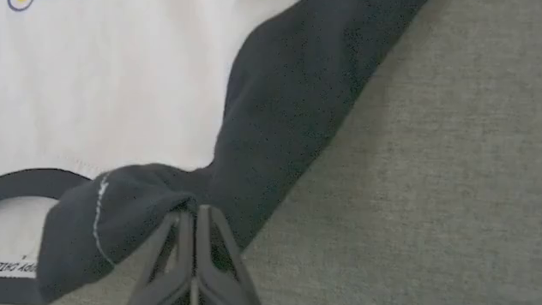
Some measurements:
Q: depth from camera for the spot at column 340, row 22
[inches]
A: 5.5 in.
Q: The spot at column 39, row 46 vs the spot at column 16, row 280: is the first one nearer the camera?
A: No.
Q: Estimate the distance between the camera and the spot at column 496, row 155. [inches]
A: 5.5 in.
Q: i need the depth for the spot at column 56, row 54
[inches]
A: 7.3 in.
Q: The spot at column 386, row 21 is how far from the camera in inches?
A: 5.6 in.
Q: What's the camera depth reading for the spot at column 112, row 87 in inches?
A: 6.8 in.
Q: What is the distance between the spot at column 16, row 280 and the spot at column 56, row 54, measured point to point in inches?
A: 4.1 in.
